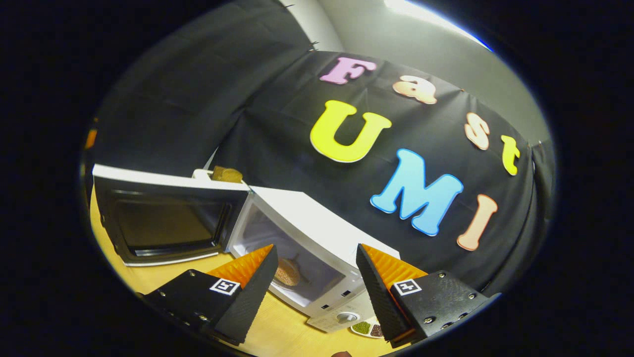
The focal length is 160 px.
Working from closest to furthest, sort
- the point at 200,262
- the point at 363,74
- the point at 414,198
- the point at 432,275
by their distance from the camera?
the point at 432,275, the point at 200,262, the point at 414,198, the point at 363,74

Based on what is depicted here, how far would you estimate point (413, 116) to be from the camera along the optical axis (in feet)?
1.951

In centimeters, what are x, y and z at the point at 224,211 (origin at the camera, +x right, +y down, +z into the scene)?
(-21.7, 7.8, 31.5)

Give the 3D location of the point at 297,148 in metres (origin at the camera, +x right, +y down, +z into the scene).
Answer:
(-0.102, -0.193, 0.772)

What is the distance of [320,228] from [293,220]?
0.070 m

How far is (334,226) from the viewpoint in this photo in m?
0.403

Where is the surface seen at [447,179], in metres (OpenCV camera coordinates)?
(0.556, -0.013, 0.513)

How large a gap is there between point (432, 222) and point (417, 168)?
268 millimetres

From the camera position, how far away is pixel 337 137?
707 millimetres

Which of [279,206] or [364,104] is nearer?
[279,206]

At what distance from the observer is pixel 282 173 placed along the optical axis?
0.791 m

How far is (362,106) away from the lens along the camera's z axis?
2.239 feet

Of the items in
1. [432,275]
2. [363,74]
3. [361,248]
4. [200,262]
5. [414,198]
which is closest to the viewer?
[432,275]

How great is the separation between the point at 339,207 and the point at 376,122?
47.0cm

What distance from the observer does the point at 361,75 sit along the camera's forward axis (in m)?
0.705

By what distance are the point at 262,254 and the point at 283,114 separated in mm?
883

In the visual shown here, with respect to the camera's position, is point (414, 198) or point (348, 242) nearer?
point (348, 242)

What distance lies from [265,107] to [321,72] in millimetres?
444

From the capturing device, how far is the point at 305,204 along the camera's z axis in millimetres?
473

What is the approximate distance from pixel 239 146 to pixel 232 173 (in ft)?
1.610

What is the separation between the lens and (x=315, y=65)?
797 millimetres

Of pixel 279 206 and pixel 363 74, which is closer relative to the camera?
pixel 279 206

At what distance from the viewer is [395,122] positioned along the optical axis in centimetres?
62.2
